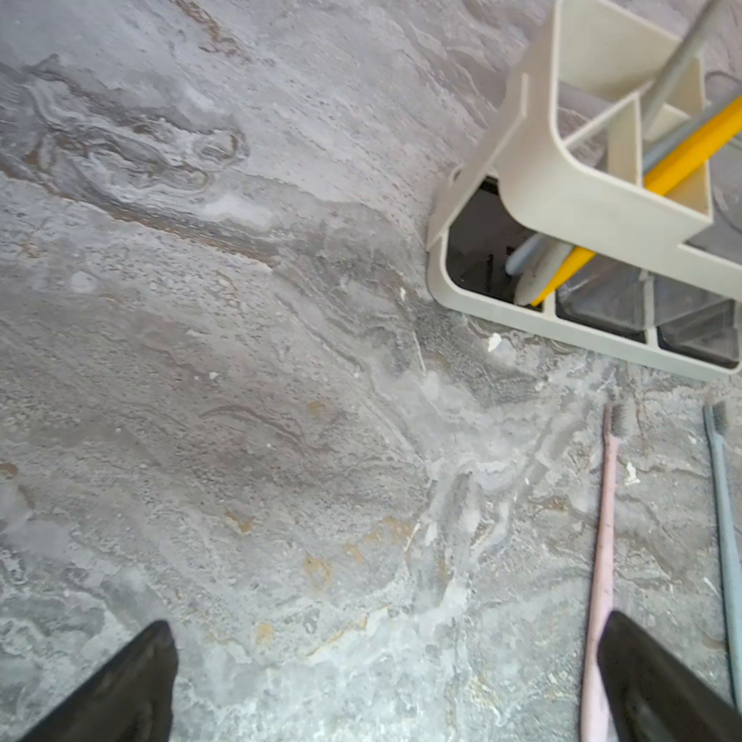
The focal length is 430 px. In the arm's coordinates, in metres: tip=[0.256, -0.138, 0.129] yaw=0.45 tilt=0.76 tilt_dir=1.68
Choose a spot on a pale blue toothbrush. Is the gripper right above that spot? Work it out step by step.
Pale blue toothbrush: at (739, 631)
Where the gripper would land: (313, 563)
Error right in the image ≈ 0.260 m
Error up in the image ≈ -0.046 m
Image right, in the arm's axes = (cos(yaw), sin(yaw)) = (cos(0.45), sin(0.45)) = (0.900, 0.435)
Image up, in the arm's axes = (-sin(yaw), cos(yaw)) = (-0.435, 0.900)
Move = error right · image right + error up · image up = 0.260 · (0.900, 0.435) + (-0.046) · (-0.435, 0.900) = (0.254, 0.072) m
Target = tip + move = (0.256, -0.138) + (0.254, 0.072) = (0.510, -0.066) m
Distance to move = √(0.254² + 0.072²) = 0.264 m
Lined up (within 0.02 m)? 0.264 ≥ 0.02, so no
